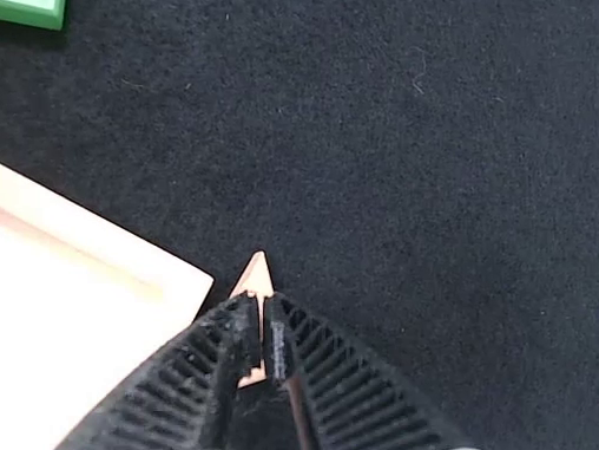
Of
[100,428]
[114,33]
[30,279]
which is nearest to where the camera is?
[100,428]

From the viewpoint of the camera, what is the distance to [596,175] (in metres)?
0.21

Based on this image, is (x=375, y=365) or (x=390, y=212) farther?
(x=390, y=212)

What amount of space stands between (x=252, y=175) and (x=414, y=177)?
2.28 inches

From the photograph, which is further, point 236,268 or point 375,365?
point 236,268

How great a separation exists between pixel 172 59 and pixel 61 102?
3.5 centimetres

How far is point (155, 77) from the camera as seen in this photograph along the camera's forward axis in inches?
6.45

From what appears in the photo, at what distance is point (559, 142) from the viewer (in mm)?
211

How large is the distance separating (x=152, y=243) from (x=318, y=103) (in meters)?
0.07

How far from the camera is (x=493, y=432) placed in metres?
0.18

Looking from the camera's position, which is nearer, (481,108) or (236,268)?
(236,268)

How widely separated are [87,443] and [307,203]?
0.10m

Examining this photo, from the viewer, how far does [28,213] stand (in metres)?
0.14

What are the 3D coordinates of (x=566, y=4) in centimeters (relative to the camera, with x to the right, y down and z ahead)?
(11.2, -9.2, 22.6)

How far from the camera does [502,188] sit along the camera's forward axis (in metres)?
0.20

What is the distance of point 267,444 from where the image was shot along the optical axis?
0.508 ft

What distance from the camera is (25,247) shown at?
0.14m

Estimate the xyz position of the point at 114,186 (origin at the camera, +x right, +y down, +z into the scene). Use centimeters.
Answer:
(-5.3, -1.1, 15.4)

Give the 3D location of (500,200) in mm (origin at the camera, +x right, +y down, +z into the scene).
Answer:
(74, -9, 197)

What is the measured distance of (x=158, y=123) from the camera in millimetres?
162

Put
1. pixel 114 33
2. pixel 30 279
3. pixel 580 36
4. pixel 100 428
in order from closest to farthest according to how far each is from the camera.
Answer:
1. pixel 100 428
2. pixel 30 279
3. pixel 114 33
4. pixel 580 36

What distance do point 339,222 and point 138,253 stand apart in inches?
2.50

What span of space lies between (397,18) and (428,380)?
0.13 m
